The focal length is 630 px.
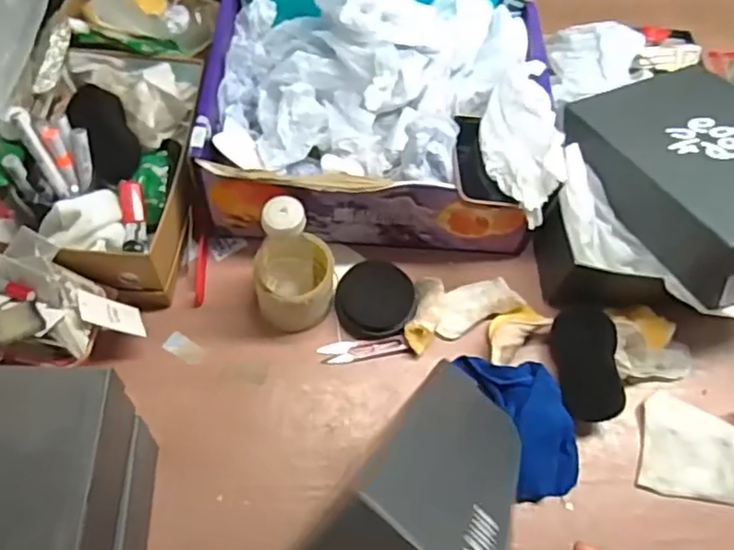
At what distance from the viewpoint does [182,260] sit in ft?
2.457

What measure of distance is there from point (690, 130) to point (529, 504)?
44.2cm

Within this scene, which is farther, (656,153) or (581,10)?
(581,10)

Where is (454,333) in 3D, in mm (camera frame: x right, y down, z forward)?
(101, 68, 736)

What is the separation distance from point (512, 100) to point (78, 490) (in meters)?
0.558

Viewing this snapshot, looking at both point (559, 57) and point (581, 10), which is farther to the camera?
point (581, 10)

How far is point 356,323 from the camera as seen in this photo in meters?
0.742

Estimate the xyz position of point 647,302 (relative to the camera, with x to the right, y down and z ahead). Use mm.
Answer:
(318, 31, 737)

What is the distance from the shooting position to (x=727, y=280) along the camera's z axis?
63.0cm

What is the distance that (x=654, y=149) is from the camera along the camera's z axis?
70.9cm

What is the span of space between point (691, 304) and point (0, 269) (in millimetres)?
720

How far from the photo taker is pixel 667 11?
3.687 ft

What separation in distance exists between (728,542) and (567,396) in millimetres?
202

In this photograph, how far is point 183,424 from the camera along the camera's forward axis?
670 mm

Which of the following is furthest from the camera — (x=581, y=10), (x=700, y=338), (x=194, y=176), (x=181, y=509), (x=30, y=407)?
(x=581, y=10)

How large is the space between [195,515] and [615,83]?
722 mm

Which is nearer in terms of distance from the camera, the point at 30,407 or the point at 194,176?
the point at 30,407

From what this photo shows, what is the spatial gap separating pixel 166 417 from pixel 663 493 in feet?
1.732

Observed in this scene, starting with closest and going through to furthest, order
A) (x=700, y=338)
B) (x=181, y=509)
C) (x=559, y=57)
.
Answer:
(x=181, y=509)
(x=700, y=338)
(x=559, y=57)

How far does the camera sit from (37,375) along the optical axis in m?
0.487

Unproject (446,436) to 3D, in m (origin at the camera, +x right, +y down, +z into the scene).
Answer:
(0.064, 0.130, 0.513)

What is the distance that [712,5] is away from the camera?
1107mm

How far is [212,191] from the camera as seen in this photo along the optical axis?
0.708 m
